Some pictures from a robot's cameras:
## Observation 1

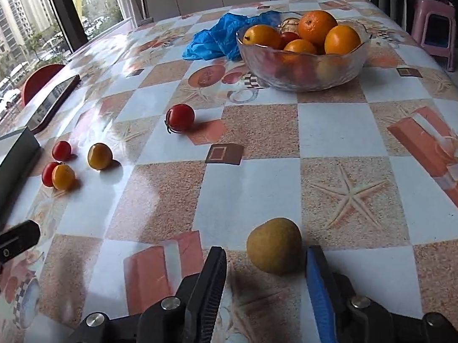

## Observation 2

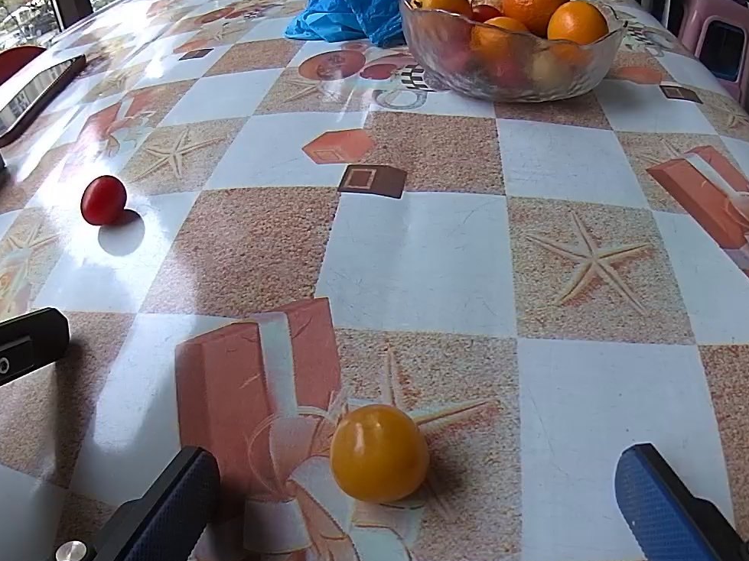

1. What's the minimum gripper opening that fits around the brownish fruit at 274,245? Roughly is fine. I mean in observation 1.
3 centimetres.
